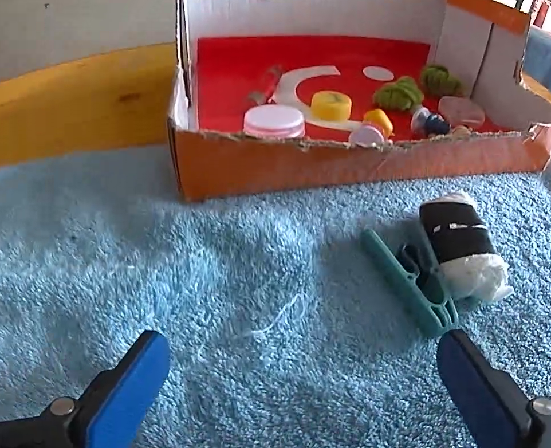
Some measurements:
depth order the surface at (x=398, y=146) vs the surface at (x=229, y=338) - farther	The surface at (x=398, y=146).
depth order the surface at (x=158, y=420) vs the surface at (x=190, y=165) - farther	The surface at (x=190, y=165).
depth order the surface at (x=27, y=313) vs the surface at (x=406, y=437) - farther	The surface at (x=27, y=313).
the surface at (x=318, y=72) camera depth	31.4 cm.
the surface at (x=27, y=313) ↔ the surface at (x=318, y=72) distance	30.5 cm.
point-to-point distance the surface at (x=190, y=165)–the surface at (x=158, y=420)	11.4 cm.
